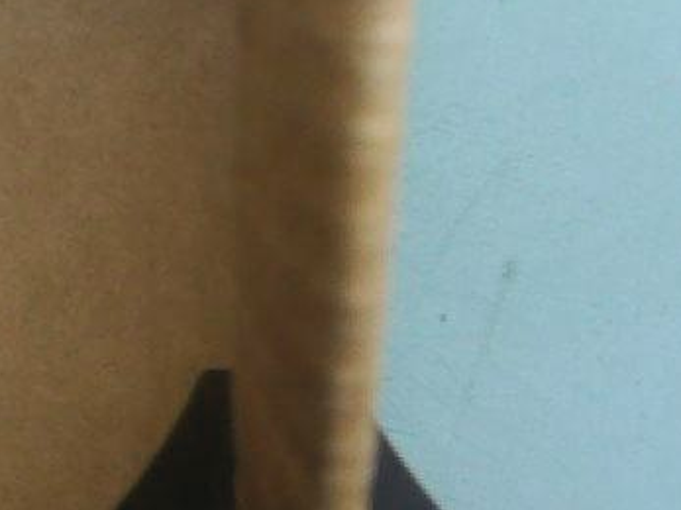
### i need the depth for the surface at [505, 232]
Approximately 45.7 centimeters.

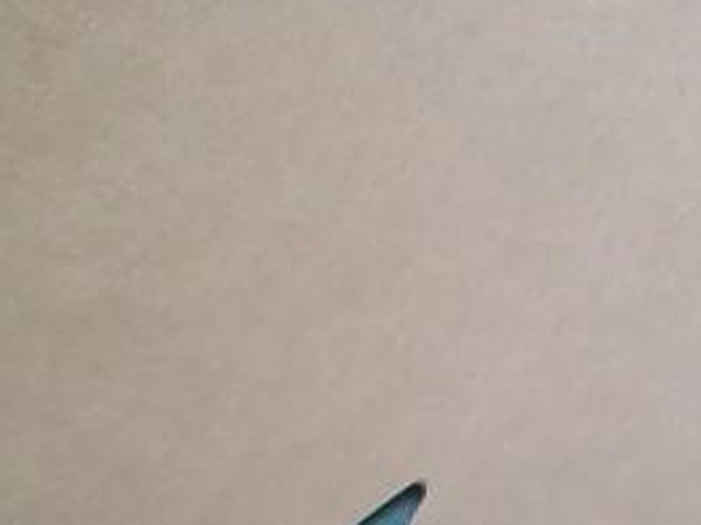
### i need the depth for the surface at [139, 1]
Approximately 30.5 centimeters.

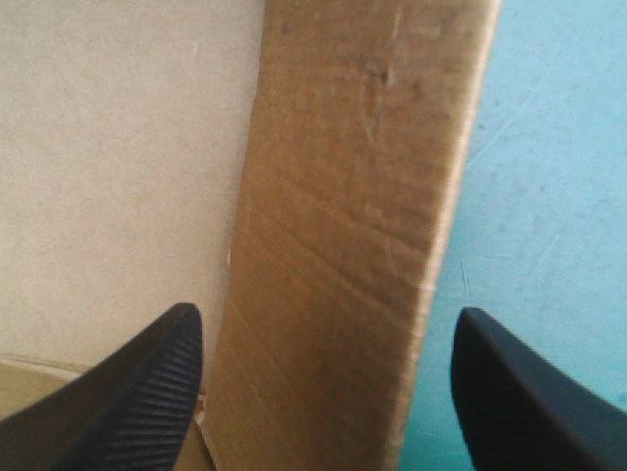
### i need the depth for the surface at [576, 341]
Approximately 19.9 centimeters.

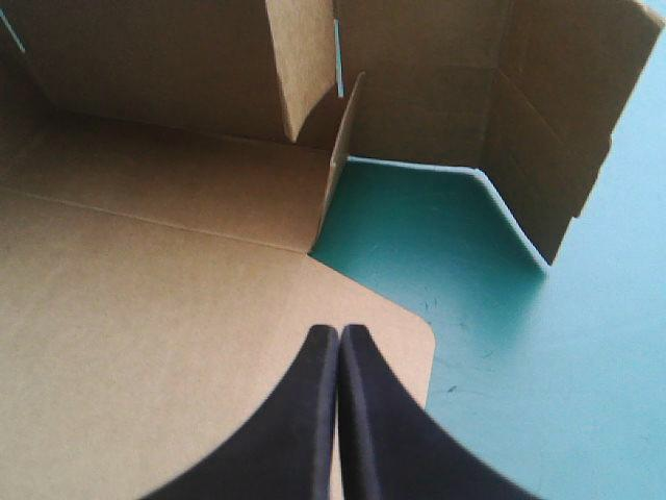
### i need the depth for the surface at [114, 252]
Approximately 36.8 centimeters.

